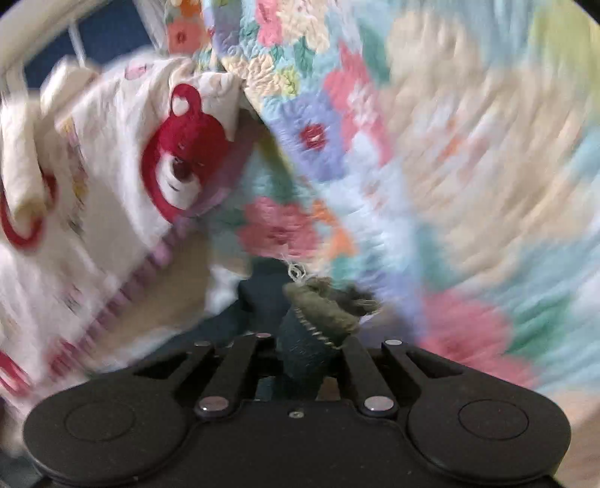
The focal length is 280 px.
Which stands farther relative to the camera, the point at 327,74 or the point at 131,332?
the point at 131,332

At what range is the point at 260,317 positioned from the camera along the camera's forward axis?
0.456 m

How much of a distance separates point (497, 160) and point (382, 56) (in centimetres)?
10.0

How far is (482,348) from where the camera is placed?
17.3 cm

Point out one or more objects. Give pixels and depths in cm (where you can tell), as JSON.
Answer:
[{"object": "floral quilt", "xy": [412, 150], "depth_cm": 16.3}, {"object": "jeans", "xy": [322, 304]}]

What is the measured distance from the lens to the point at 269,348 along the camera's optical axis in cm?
9.8

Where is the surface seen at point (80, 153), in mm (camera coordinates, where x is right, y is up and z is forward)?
(-431, 208, 412)

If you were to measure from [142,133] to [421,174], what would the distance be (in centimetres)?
46.1

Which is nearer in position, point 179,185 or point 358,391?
point 358,391

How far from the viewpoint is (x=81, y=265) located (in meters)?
0.521

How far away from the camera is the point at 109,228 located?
0.506m

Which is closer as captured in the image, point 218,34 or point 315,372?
point 315,372

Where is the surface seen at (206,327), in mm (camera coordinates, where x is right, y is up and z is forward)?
(-157, -127, 474)

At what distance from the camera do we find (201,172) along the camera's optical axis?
1.471ft

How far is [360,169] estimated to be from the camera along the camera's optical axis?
12.10 inches

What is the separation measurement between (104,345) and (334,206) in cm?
69.7

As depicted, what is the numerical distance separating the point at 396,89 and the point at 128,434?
207 millimetres

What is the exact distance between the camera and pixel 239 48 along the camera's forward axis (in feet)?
1.313
